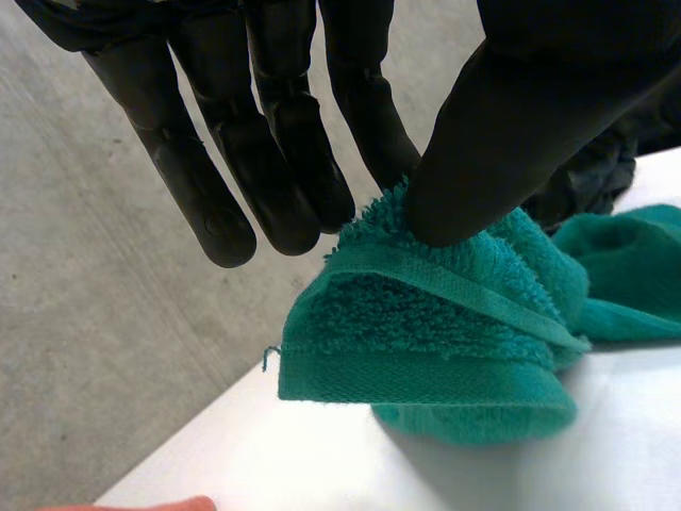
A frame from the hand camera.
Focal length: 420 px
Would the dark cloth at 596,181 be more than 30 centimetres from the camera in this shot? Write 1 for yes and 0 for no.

1

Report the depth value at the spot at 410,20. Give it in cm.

approximately 102 centimetres

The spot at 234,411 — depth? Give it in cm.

approximately 61 centimetres

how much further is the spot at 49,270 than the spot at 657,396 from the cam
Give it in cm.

approximately 28 centimetres

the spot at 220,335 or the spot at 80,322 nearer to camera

the spot at 80,322

